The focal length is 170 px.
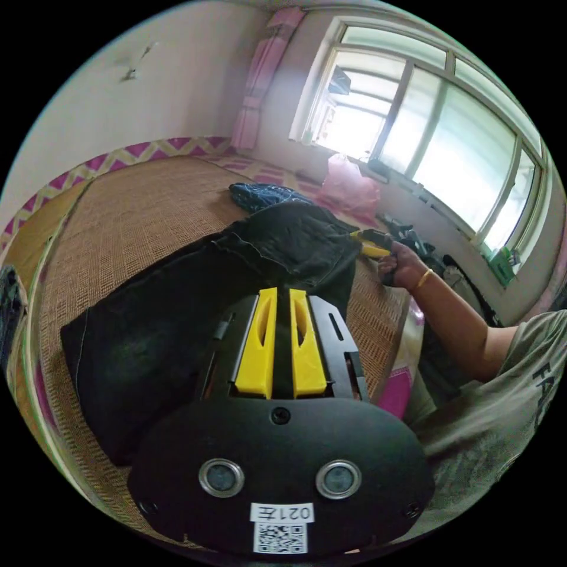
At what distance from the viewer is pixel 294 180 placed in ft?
3.559

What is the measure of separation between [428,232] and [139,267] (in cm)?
162.4

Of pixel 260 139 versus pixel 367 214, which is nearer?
pixel 367 214

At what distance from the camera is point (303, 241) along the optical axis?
16.68 inches

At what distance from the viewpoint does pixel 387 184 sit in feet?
3.162

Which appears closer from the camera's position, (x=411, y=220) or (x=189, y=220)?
(x=189, y=220)

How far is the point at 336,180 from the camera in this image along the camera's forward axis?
0.785 meters

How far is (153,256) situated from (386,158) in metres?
1.564

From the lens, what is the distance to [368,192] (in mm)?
800

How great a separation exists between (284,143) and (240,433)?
1762mm

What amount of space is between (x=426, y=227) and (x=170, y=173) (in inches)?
69.39

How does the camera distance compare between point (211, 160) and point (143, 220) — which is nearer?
point (143, 220)

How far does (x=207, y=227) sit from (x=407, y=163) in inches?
57.89

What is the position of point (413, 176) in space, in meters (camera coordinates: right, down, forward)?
(0.981, -0.874, 0.898)

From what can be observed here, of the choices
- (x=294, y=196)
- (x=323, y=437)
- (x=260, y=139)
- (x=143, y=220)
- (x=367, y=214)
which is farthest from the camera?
(x=260, y=139)

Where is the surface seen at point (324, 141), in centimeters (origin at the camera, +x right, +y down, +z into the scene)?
(33.7, -131.4, 112.1)

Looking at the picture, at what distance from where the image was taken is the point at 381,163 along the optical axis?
2.973 ft

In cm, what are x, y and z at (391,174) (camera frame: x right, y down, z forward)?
(77.1, -84.3, 91.2)

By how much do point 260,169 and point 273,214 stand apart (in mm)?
924

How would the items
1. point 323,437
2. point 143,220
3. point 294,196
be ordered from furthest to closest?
1. point 294,196
2. point 143,220
3. point 323,437

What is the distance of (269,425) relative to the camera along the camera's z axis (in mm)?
43

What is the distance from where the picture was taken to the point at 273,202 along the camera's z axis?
50.9cm

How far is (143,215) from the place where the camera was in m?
0.384
